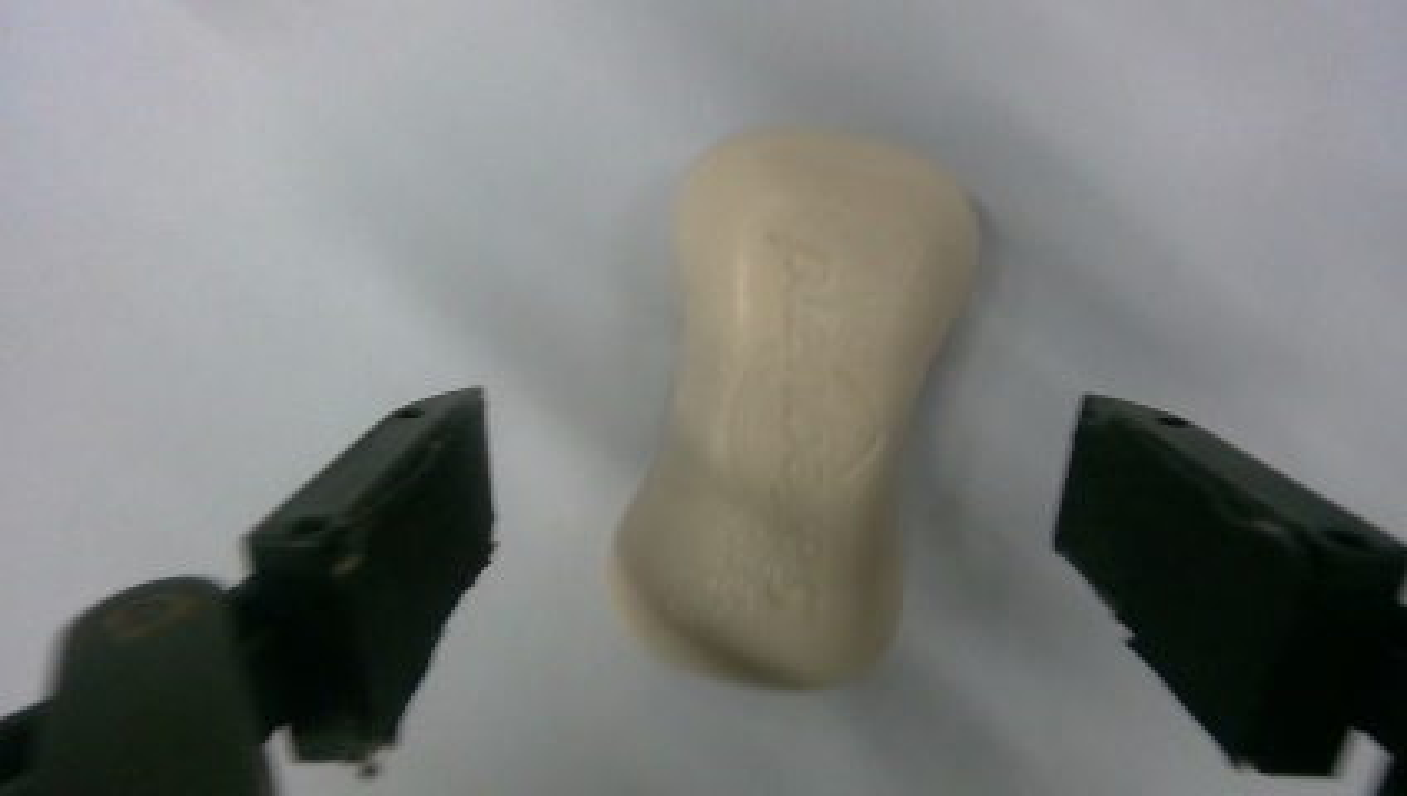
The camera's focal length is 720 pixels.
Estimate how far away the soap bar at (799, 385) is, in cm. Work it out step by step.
Real span ≈ 9.2 cm
Edge pixels: (747, 675), (845, 133)
Apparent span = √((845 - 747)² + (675 - 133)²) = 551 px
Depth = focal length · real span / apparent span = 720 · 9.2 / 551 = 12.0 cm
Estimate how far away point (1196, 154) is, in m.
0.140
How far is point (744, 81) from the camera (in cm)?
13.9
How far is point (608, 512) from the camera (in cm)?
14.6
